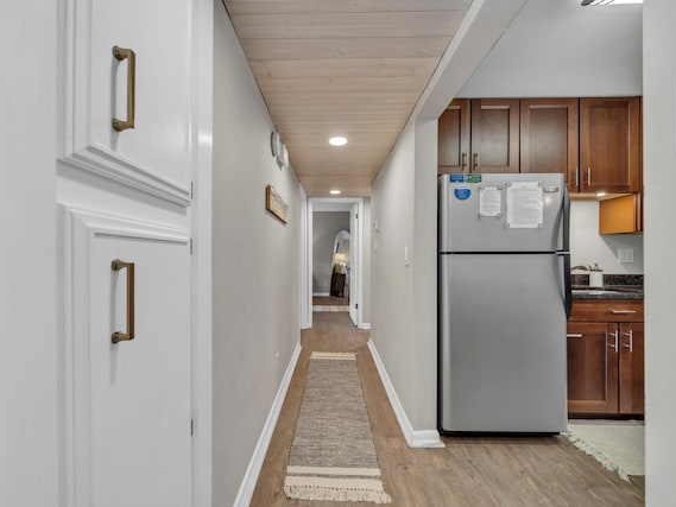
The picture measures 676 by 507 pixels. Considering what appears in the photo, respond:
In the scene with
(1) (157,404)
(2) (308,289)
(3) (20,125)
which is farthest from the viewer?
(2) (308,289)

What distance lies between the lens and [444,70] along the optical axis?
5.44 ft

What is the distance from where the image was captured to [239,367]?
160 centimetres

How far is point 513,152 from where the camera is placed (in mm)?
2620

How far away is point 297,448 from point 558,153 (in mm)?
2654

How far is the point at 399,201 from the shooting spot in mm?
2813

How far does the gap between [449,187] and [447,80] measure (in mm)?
746

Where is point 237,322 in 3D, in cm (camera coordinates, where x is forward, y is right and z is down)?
(156, -43, 29)

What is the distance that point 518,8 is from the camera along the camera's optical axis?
122cm

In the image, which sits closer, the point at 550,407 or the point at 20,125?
the point at 20,125

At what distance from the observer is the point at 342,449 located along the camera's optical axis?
217cm

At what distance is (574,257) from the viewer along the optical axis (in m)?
3.12

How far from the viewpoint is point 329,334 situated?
537 centimetres

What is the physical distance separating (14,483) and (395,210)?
2.82 m

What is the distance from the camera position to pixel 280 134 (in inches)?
107

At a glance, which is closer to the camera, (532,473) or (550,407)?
(532,473)

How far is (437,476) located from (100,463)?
1850 millimetres

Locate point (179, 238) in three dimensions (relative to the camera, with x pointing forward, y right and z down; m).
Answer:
(0.91, -0.40, -0.04)

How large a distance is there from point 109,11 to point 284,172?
2.49 meters

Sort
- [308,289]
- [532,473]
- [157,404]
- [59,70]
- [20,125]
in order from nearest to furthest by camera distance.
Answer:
[20,125]
[59,70]
[157,404]
[532,473]
[308,289]

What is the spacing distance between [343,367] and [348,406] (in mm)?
975

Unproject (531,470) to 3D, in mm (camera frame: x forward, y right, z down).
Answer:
(2022, 1051, 1182)

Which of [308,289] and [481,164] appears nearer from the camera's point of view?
[481,164]
